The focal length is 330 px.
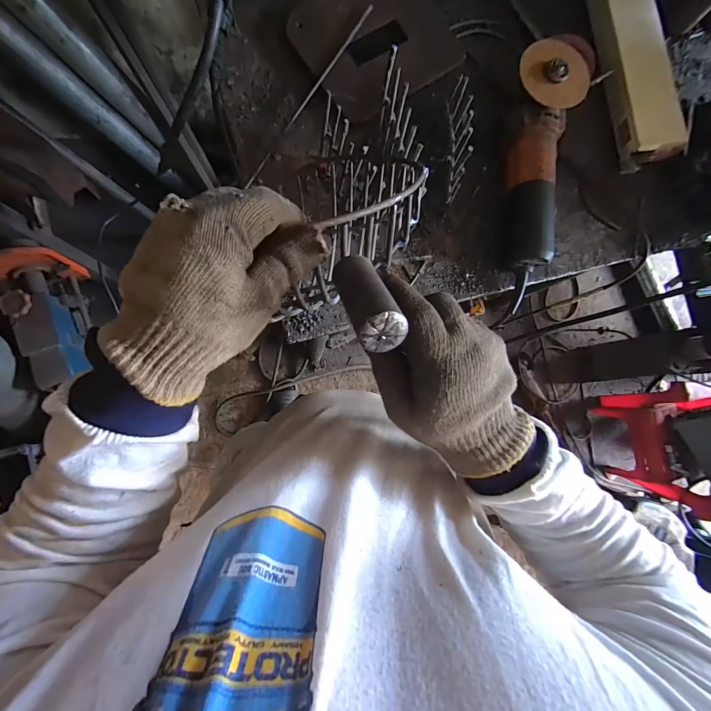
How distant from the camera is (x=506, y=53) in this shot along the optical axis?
0.494 m

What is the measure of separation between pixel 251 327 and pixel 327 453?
123 millimetres

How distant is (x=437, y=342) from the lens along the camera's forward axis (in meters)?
0.210

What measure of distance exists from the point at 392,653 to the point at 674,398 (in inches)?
61.67

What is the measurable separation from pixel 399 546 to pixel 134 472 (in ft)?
0.598

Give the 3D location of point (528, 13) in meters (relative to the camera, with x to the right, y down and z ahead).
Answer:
(0.267, -0.528, 0.506)

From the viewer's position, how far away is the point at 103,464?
19.8cm

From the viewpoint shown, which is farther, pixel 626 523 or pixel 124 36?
pixel 124 36

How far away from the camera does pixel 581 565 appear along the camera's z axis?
10.37 inches

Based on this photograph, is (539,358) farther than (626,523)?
Yes

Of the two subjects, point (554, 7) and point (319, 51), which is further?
point (554, 7)

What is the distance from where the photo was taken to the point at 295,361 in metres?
1.288

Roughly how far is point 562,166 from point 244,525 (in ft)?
2.078

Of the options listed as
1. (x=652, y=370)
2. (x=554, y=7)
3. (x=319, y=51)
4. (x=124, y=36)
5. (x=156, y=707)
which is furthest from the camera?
(x=652, y=370)

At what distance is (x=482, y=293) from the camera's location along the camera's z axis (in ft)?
1.531

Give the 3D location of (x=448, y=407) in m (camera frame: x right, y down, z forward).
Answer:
(0.061, 0.034, 0.217)

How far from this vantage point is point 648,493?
1.284 meters

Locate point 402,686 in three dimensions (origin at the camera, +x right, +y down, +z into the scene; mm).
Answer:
(21, 150, 149)

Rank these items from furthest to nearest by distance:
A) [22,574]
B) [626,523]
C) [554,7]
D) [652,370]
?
[652,370] > [554,7] > [626,523] > [22,574]

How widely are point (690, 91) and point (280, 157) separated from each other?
27.08 inches

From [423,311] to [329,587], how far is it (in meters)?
0.164

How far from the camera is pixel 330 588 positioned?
0.557 ft

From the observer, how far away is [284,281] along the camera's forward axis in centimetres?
20.9
